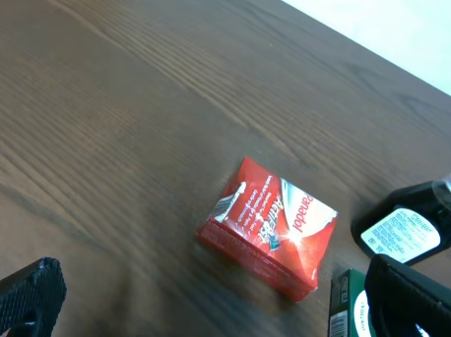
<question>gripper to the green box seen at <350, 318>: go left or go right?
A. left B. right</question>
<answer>B</answer>
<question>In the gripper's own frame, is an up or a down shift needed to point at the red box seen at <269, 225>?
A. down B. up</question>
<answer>A</answer>
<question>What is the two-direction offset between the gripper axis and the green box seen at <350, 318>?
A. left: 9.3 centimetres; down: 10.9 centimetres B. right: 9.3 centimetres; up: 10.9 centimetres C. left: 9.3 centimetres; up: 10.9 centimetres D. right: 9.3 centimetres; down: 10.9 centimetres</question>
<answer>D</answer>
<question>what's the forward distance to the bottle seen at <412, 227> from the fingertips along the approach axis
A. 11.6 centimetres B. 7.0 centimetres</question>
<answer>A</answer>
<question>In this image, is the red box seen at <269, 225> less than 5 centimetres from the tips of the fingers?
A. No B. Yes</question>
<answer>A</answer>
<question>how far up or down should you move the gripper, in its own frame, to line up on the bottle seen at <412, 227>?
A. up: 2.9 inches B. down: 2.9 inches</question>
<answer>B</answer>
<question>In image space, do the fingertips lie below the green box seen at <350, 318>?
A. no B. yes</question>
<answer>A</answer>
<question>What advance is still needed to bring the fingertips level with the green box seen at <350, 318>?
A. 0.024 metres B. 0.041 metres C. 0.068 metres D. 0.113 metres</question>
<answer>C</answer>
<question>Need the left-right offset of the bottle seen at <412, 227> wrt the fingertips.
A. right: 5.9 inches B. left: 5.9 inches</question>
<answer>A</answer>
